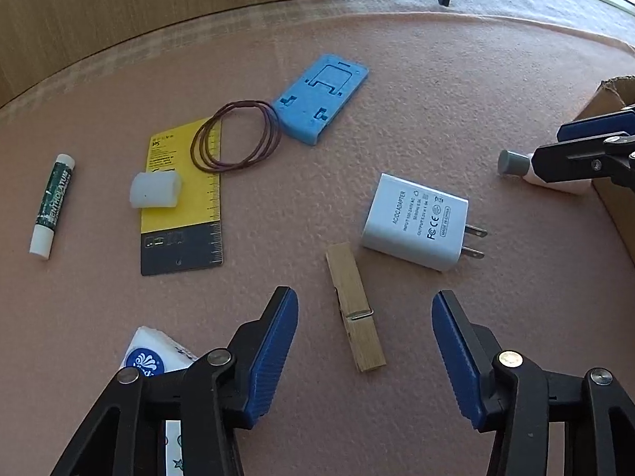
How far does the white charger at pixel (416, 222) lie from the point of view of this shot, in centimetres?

14.8 centimetres.

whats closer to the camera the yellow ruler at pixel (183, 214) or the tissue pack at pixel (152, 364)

The tissue pack.

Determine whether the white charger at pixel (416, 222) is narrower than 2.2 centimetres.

Nope.

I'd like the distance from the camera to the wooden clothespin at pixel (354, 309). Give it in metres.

0.138 metres.

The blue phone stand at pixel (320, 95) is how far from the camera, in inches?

7.7 inches.

